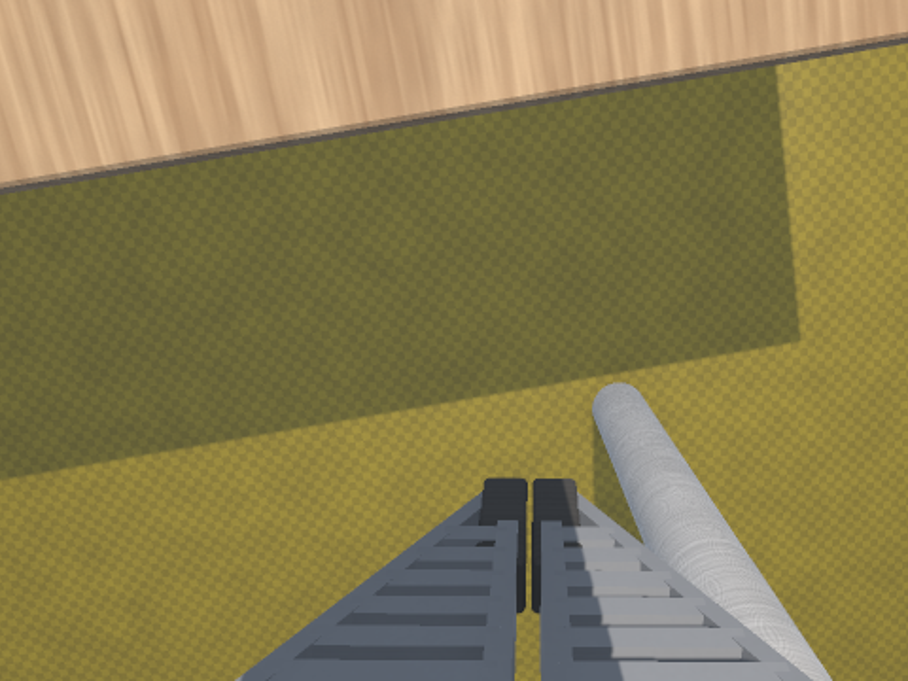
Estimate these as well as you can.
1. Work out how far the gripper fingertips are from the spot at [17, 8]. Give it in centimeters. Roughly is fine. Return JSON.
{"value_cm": 31}
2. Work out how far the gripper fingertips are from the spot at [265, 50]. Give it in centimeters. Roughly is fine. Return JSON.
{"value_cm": 25}
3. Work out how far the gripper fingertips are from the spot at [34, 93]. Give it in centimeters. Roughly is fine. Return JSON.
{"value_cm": 30}
